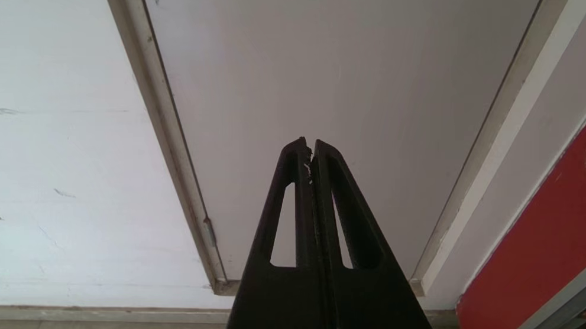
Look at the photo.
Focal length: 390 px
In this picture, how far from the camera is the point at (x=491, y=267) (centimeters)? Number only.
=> 85.6
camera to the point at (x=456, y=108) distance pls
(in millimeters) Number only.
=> 623
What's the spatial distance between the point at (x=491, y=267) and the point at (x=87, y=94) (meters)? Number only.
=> 0.864
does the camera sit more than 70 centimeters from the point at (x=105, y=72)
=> no
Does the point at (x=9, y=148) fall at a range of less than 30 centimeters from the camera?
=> no
